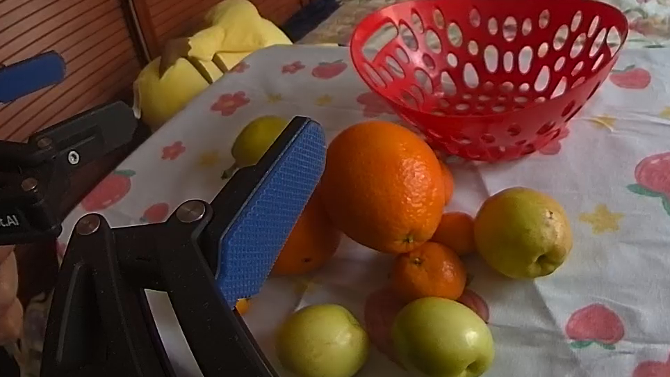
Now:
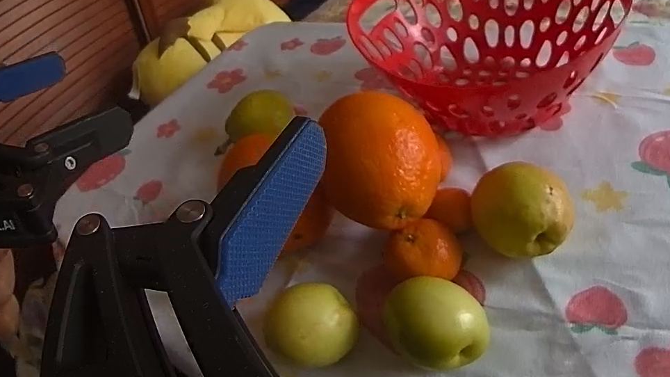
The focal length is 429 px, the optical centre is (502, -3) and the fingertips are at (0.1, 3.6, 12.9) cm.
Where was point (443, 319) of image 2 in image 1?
[449, 337]
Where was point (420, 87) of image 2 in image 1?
[422, 115]
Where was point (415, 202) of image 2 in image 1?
[421, 227]
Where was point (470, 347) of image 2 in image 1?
[476, 363]
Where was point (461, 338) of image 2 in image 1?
[467, 354]
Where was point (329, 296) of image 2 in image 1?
[339, 317]
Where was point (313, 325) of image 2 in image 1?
[325, 345]
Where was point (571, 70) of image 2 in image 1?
[569, 98]
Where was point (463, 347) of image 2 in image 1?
[470, 363]
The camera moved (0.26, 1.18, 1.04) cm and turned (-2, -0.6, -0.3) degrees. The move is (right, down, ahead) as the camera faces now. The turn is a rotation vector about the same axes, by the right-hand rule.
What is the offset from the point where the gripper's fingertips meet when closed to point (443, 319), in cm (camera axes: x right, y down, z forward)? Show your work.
In image 1: (449, 337)
Lens distortion: large, but it mostly cancels out here
Corrected for the turn = (449, 337) rotated by (2, 0.6, 0.3) degrees = (453, 313)
Shift in x = 453 - 443 = 10 px
Pixels from centre = 453 - 502 = -49 px
Depth = (focal length * move right - pixels from centre * move ahead) / shift = (429 * 0.26 - (-49) * 1.04) / 10 = (111.54 - (-50.96)) / 10 = 162.5 / 10 = 16.2 cm
Right of the camera: about -2.9 cm
Down from the camera: about 15.5 cm
From the fingertips = (right, down, depth) - fingertips = (-2.9, 15.5, 16.2) - (0.1, 3.6, 12.9) = (-3.0, 11.9, 3.3) cm
Would the fingertips close on that exact spot? no
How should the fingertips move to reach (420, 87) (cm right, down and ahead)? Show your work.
In image 1: (422, 115)
Lens distortion: too large to triangulate
Depth: about 27.9 cm
Right of the camera: about -5.5 cm
Down from the camera: about 6.0 cm
From the fingertips = (right, down, depth) - fingertips = (-5.5, 6.0, 27.9) - (0.1, 3.6, 12.9) = (-5.6, 2.4, 15.0) cm
Would the fingertips close on that exact spot? no
